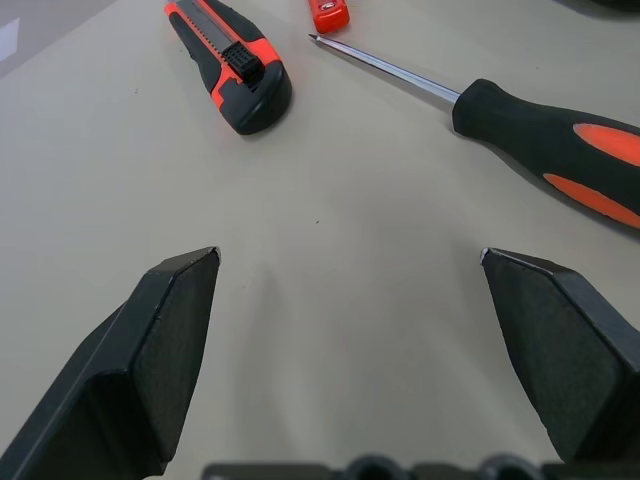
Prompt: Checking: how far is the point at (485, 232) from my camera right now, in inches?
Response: The point at (485, 232) sits about 4.9in away.

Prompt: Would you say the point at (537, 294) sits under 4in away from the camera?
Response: Yes

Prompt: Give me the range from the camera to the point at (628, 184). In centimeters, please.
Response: It's about 10.3cm away.

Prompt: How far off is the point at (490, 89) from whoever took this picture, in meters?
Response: I'd say 0.133m.

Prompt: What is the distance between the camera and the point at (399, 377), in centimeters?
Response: It's roughly 11.1cm from the lens.

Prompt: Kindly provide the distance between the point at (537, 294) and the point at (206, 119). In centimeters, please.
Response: They're about 16.6cm apart.

